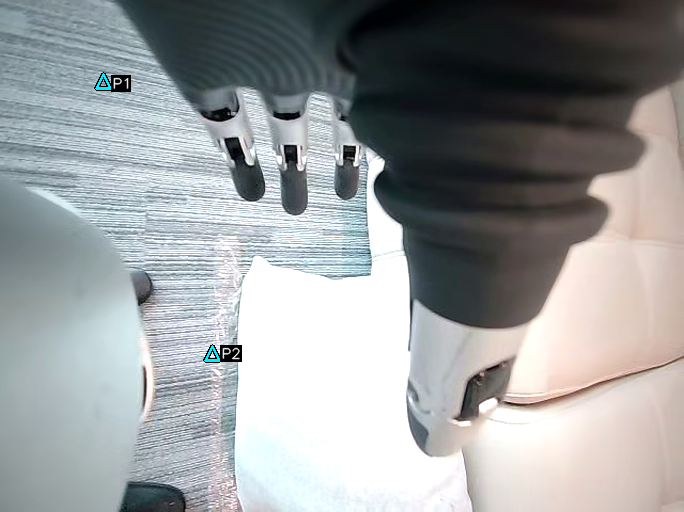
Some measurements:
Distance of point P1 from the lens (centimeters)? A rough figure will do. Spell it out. fifty-one centimetres
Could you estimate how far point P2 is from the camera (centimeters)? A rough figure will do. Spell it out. fifty-two centimetres
